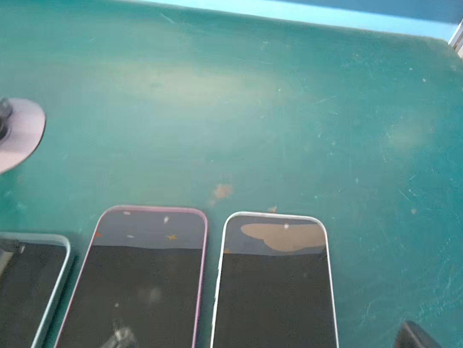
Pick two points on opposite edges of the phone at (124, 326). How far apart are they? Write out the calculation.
True span ≈ 7.3 cm
Edge pixels: (63, 320), (196, 334)
Span in the image = √((196 − 63)² + (334 − 320)²) = 134 px
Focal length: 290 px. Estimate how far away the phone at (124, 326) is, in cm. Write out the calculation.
Distance from the camera = focal length × true span / span in the image = 290 × 7.3 / 134 = 15.8 cm
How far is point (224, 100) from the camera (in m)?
0.285
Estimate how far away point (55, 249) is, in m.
0.178
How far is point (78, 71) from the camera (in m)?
0.286
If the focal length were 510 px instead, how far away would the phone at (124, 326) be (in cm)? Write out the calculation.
Distance from the camera = focal length × true span / span in the image = 510 × 7.3 / 134 = 27.8 cm
